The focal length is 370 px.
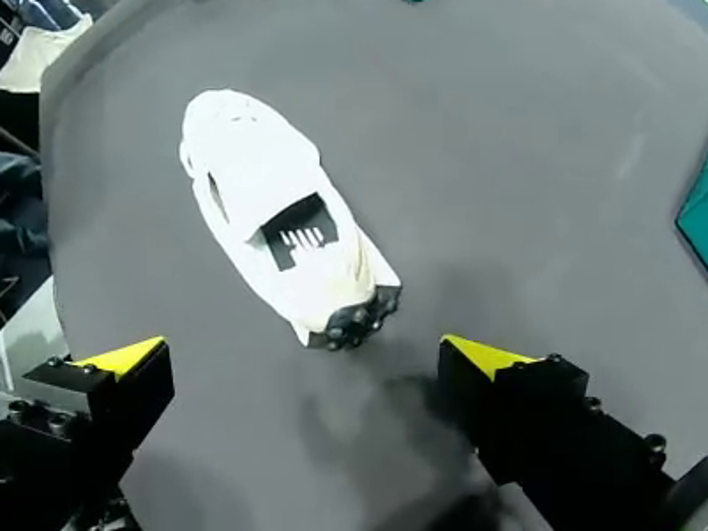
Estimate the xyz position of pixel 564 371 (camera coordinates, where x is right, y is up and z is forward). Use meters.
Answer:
(0.055, -0.029, 0.083)

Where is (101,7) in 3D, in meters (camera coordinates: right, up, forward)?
(-2.216, 2.249, 2.166)

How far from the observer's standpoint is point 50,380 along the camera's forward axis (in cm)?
6.3

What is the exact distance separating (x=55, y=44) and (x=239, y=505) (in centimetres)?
226.6

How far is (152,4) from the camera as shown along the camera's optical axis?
541 mm

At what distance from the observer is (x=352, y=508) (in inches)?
10.44

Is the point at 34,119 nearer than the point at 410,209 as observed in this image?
No

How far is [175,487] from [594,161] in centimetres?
51.0

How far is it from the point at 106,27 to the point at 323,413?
865 mm

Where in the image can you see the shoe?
(279, 217)

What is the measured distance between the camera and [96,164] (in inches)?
17.01

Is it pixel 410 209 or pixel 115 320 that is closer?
pixel 410 209

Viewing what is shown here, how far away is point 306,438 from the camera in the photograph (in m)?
0.290

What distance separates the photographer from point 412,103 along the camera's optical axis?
1.157 feet

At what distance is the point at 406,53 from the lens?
14.60 inches

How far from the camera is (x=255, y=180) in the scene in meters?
0.263

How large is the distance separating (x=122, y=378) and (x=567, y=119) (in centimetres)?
40.0
